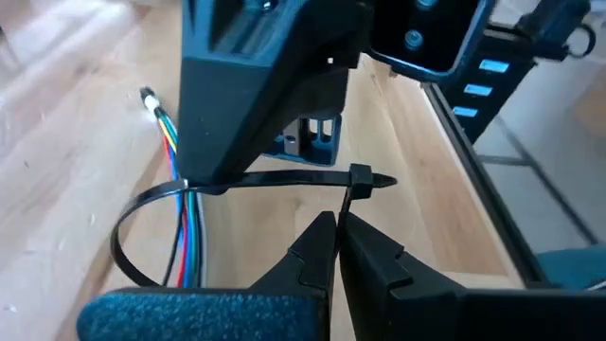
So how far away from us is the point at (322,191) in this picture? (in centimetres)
20.7 cm
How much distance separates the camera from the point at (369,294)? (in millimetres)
69 mm
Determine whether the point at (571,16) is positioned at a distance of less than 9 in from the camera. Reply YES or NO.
NO
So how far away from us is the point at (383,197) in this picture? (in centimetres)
21.3 cm
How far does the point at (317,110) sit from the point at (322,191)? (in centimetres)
8.1 cm
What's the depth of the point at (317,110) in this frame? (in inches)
5.4 in
